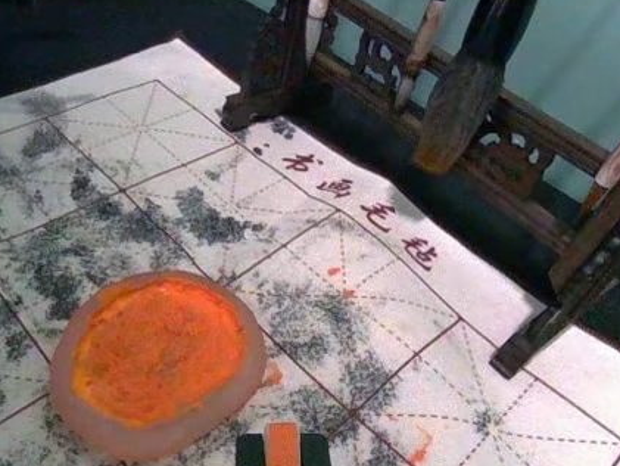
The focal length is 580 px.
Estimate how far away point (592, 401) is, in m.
0.303
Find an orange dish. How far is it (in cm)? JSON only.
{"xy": [161, 357], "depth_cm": 27.9}
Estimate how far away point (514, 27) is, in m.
0.266
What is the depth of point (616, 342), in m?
0.333
